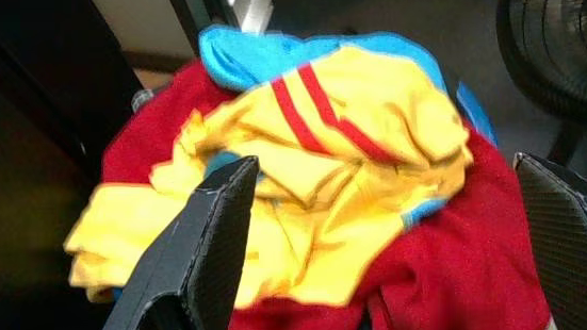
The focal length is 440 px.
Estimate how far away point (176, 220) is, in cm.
8.2
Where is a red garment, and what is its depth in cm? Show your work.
Pixel: (143, 144)
Edges: (107, 181), (210, 80)
Apparent span = √((210 - 107)² + (181 - 80)²) = 144 px
True span ≈ 11.5 cm
Depth = focal length × true span / apparent span = 440 × 11.5 / 144 = 35.1 cm
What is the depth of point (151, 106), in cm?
38.0
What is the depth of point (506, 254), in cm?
26.1
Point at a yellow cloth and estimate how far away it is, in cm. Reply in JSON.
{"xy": [328, 208], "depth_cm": 28.4}
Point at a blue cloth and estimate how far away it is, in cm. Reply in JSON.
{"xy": [240, 61], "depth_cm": 36.1}
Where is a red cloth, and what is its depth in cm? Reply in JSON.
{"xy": [451, 296], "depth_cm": 23.0}
